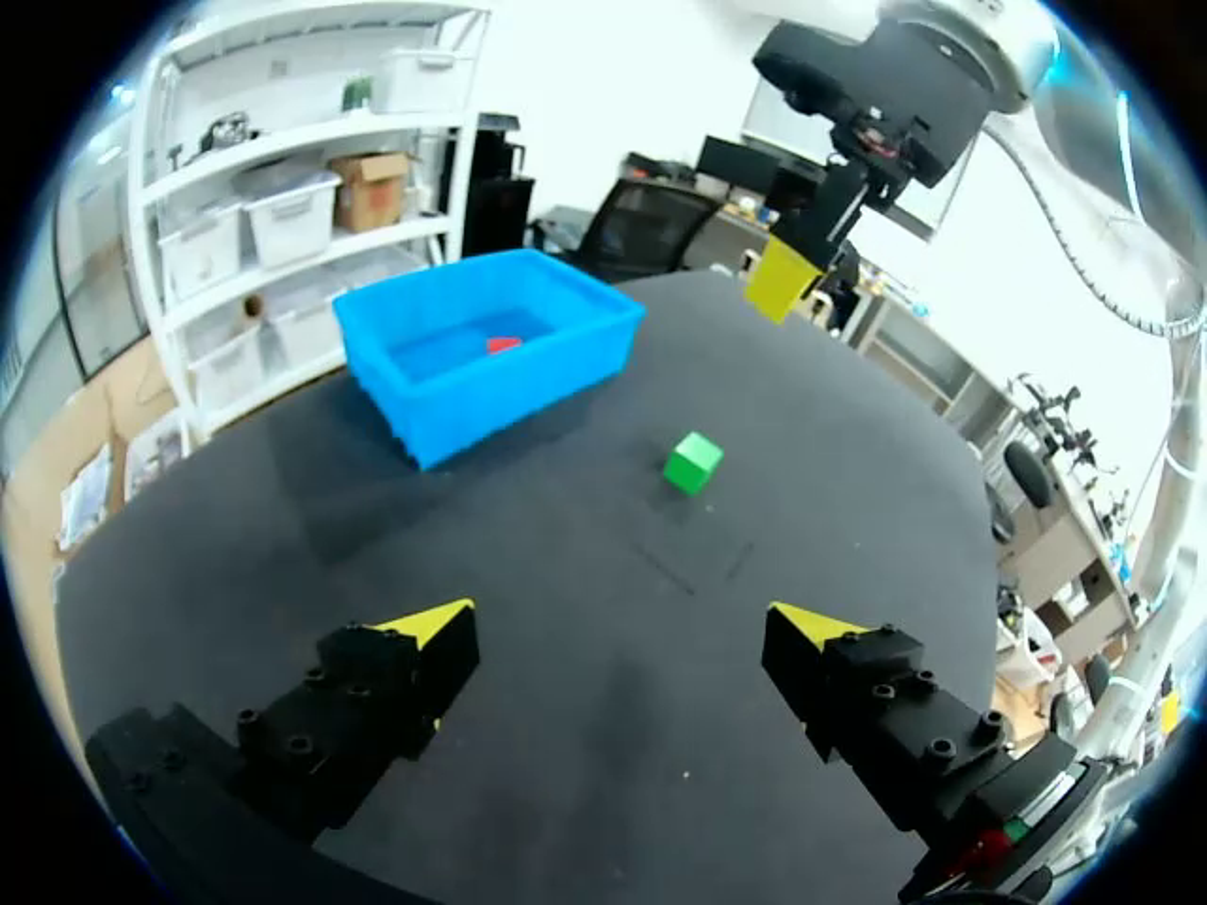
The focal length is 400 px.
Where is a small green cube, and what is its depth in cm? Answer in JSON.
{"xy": [698, 457], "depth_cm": 28.5}
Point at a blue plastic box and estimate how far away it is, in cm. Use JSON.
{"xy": [421, 329], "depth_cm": 33.6}
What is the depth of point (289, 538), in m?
0.182
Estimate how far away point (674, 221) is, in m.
1.164
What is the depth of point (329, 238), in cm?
80.0
